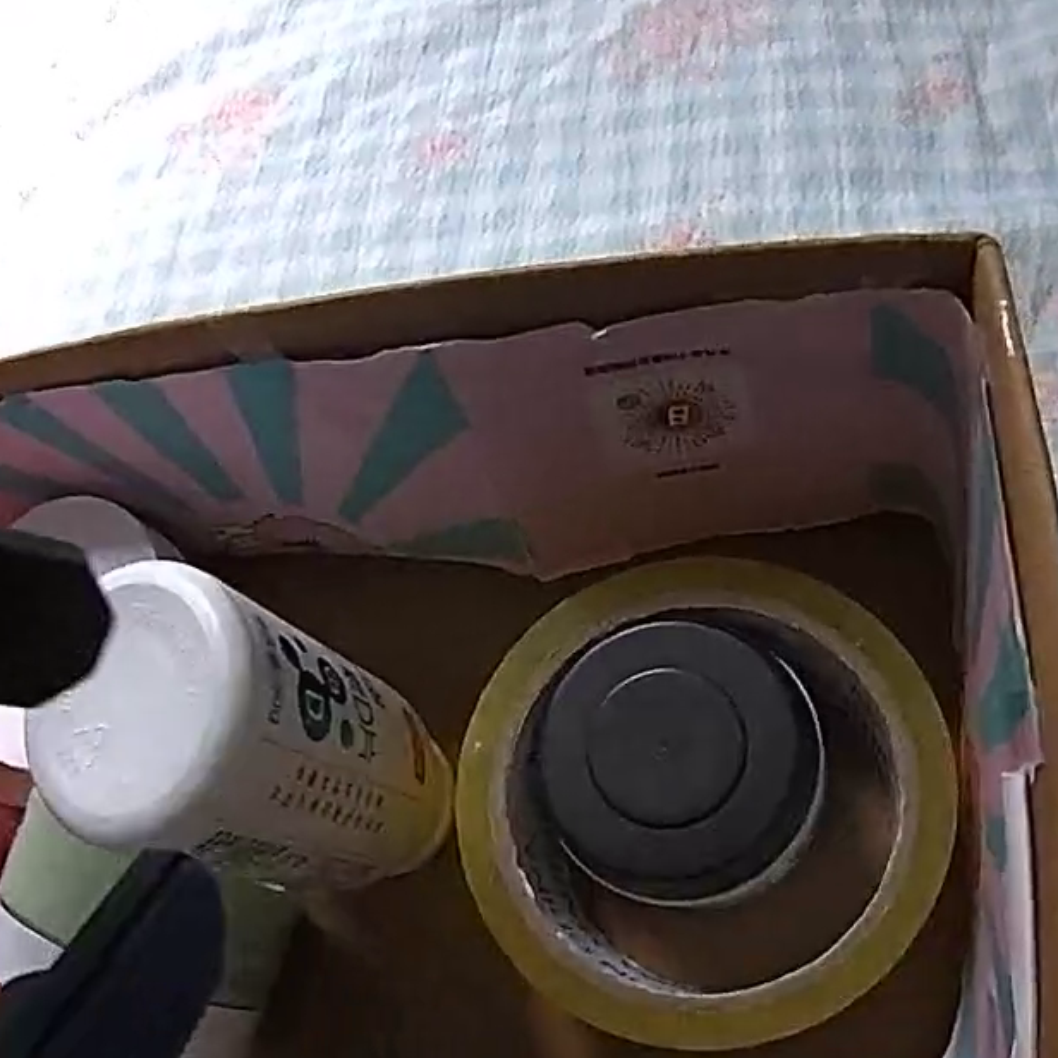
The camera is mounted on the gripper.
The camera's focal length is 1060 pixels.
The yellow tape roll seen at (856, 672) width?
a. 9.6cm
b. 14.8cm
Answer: a
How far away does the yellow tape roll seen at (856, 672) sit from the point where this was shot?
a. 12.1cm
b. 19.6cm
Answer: b
